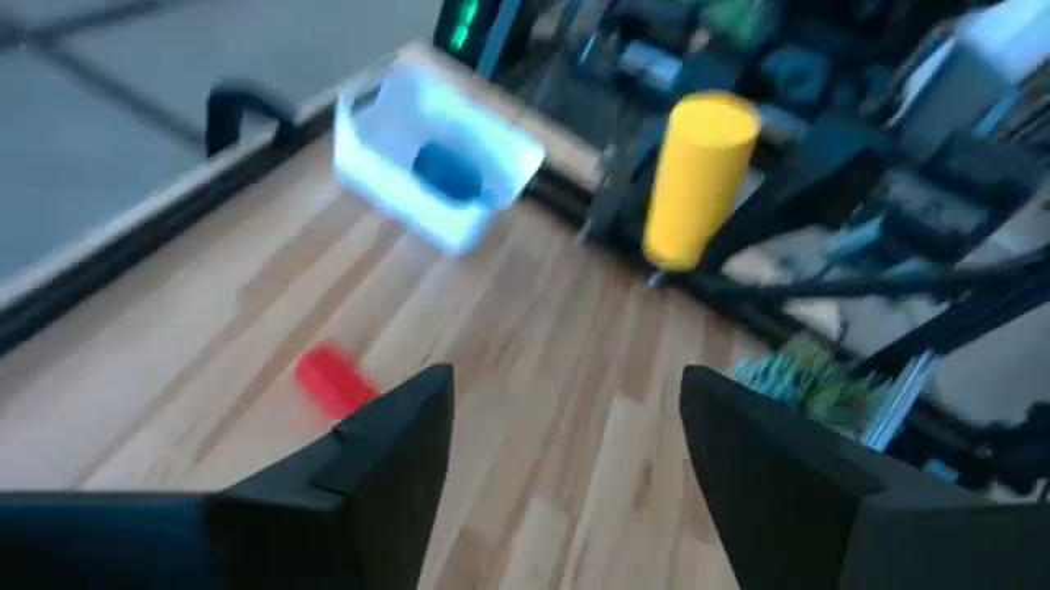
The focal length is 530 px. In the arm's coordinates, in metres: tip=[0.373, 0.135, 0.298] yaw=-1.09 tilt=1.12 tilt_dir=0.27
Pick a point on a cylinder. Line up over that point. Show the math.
Cylinder: pixel (699, 156)
Spot straight below the gripper: below the image
Error right in the image ≈ 0.050 m
Error up in the image ≈ 0.102 m
Image right, in the arm's axes = (cos(yaw), sin(yaw)) = (cos(-1.09), sin(-1.09)) = (0.462, -0.887)
Image up, in the arm's axes = (-sin(yaw), cos(yaw)) = (0.887, 0.462)
Move = error right × image right + error up × image up = 0.050 × (0.462, -0.887) + 0.102 × (0.887, 0.462) = (0.114, 0.003) m
Target = tip + move = (0.373, 0.135) + (0.114, 0.003) = (0.487, 0.138) m
Length of the move = √(0.114² + 0.003²) = 0.114 m
Lined up already (within 0.02 m)? 0.114 ≥ 0.02, so no
